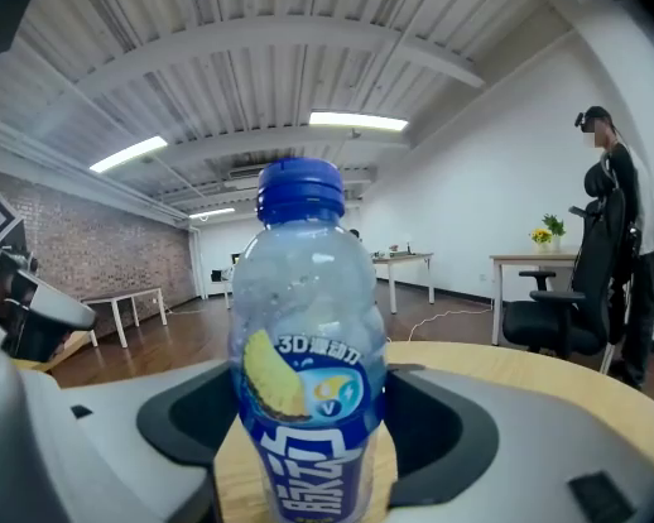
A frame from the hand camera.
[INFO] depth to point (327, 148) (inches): 129.9
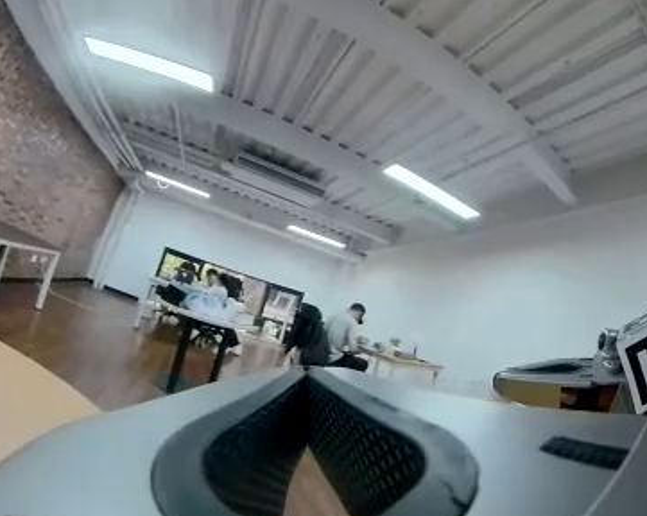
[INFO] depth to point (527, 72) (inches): 56.5
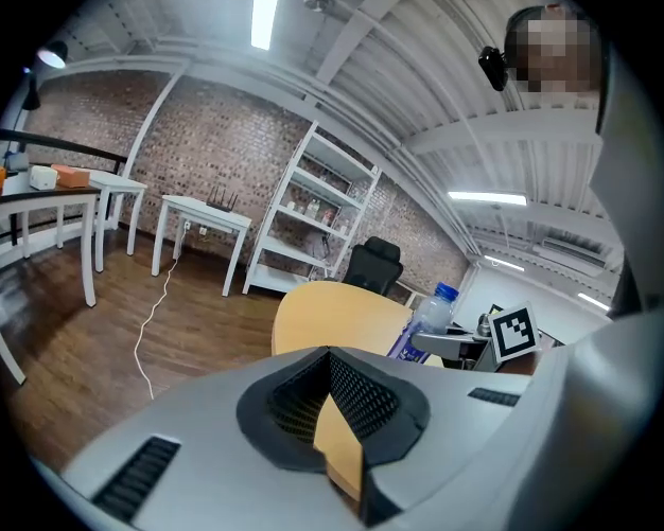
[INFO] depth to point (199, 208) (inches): 40.2
